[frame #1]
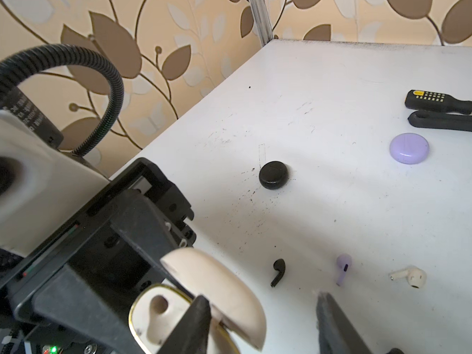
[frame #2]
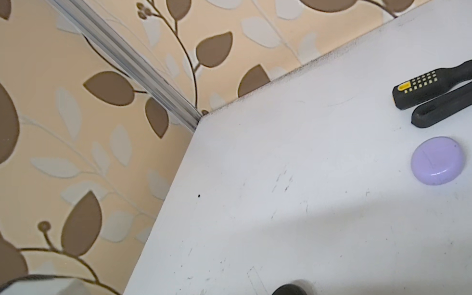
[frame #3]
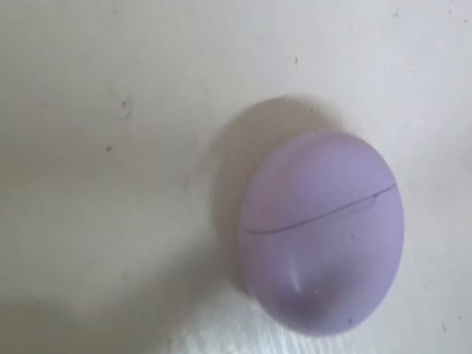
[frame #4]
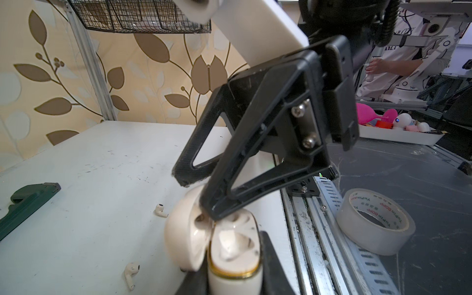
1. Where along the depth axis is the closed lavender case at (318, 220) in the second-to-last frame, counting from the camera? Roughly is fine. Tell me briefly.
Approximately 12 cm.
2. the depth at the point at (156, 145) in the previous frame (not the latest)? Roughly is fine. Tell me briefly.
Maybe 12 cm.
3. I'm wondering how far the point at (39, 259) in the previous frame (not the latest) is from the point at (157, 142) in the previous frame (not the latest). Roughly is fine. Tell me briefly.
Estimated: 3 cm.
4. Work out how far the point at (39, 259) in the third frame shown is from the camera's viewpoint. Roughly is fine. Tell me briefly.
11 cm or so.
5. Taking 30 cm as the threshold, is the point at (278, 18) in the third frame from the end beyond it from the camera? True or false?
true
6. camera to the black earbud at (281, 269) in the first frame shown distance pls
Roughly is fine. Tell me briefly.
Roughly 29 cm from the viewpoint.
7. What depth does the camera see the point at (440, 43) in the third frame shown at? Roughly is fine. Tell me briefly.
Approximately 16 cm.
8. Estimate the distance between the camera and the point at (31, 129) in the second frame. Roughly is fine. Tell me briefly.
Roughly 64 cm from the viewpoint.
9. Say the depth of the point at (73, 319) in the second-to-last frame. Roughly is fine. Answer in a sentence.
The point at (73, 319) in the second-to-last frame sits about 11 cm away.
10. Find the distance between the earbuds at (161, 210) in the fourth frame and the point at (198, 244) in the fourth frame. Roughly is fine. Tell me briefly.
Close to 30 cm.
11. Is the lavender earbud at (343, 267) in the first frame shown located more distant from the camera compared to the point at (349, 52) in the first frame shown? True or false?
false
